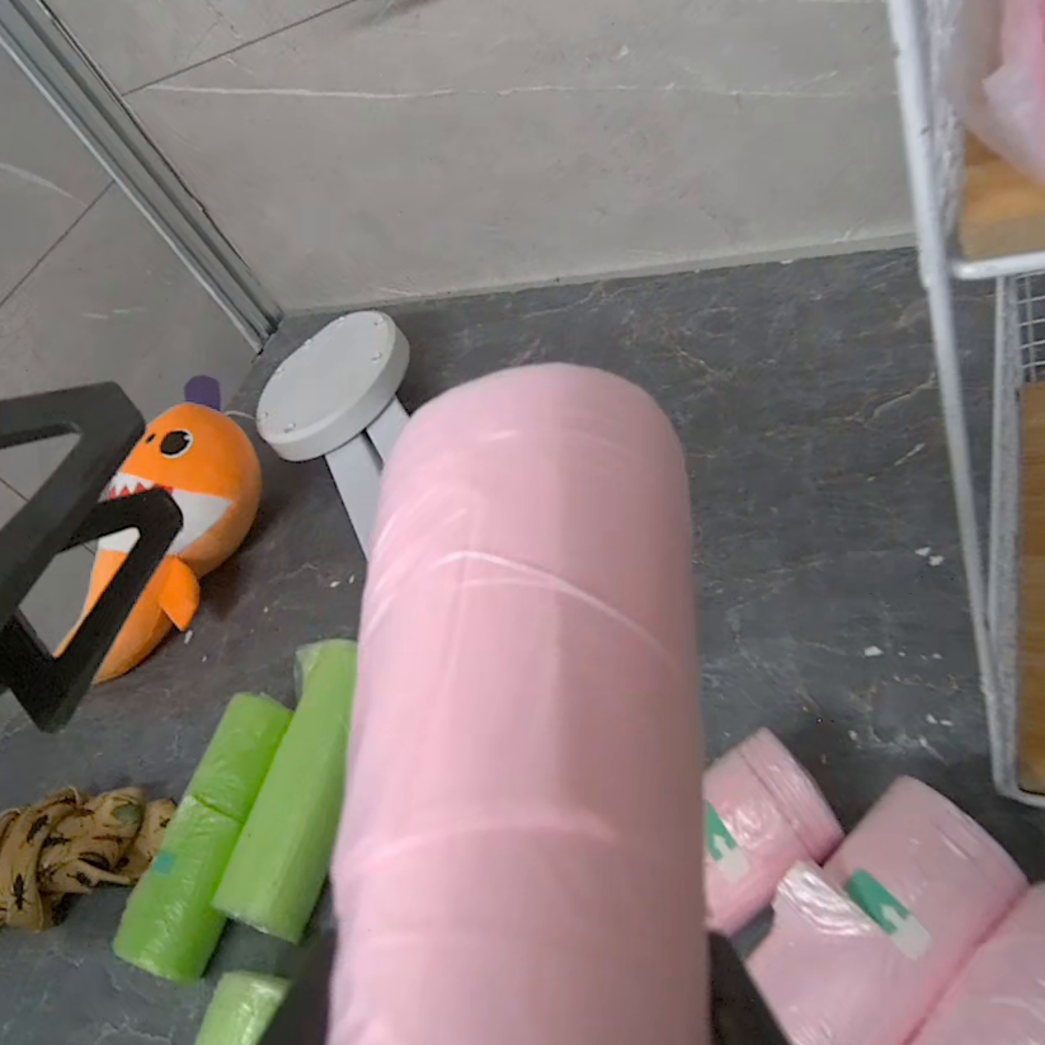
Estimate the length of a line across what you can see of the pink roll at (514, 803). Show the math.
Actual span ≈ 3.6 cm
Opposite edges: (344, 803), (693, 803)
Span in pixels = 693 − 344 = 349 px
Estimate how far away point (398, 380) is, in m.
0.625
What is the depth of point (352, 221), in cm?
76.2
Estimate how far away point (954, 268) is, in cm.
16.1
